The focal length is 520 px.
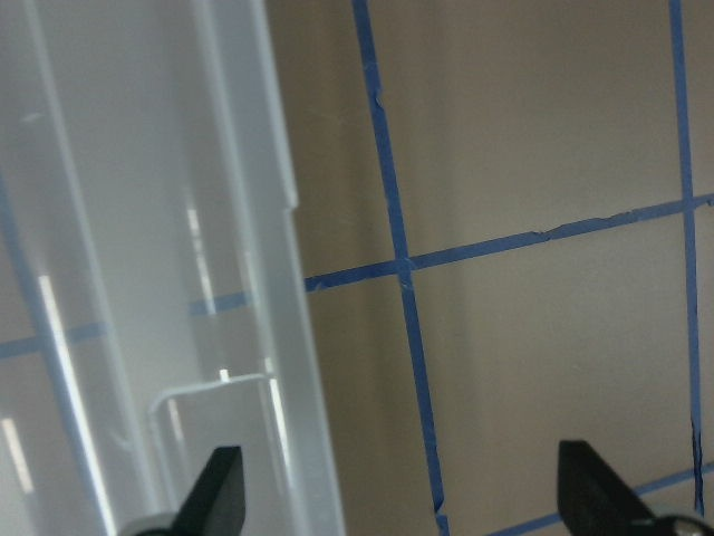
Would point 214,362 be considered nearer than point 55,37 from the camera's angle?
No

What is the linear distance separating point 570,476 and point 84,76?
31.9cm

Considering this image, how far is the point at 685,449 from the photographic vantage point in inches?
17.59

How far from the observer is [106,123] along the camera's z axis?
30.9 centimetres

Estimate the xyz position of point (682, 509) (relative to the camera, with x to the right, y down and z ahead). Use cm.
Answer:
(28.7, 21.5, 45.7)

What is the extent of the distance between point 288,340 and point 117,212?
135 millimetres

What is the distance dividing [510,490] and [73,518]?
0.322 metres

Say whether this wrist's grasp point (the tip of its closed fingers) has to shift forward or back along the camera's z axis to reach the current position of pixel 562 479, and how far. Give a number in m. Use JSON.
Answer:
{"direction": "back", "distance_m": 0.018}

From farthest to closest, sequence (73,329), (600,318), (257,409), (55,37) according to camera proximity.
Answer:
(600,318) > (257,409) > (73,329) > (55,37)

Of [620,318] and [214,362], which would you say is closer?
[214,362]

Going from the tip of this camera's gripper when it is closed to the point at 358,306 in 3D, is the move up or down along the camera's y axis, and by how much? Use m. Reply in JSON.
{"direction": "up", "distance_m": 0.031}

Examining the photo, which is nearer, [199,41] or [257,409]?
[199,41]

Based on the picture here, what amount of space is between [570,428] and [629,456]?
2.62 inches

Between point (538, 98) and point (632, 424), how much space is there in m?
0.277

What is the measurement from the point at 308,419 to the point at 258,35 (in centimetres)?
25.7

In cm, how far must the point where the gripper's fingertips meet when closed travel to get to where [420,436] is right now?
24.3

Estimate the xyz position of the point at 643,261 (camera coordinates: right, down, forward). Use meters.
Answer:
(0.221, -0.005, 0.404)

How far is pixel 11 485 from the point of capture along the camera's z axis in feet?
1.093

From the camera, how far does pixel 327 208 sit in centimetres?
34.6

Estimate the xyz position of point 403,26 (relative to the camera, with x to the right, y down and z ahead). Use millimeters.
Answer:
(28, -156, 334)

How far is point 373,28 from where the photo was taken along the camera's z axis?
33.1cm

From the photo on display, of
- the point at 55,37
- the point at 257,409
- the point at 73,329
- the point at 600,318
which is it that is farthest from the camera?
the point at 600,318

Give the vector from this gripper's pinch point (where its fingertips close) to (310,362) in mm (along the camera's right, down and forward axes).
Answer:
(-46, 8, 203)

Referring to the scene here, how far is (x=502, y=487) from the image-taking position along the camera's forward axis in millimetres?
414

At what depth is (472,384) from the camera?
0.392 m

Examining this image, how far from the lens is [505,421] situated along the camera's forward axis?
1.326ft

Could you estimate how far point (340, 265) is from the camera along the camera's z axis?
355 millimetres
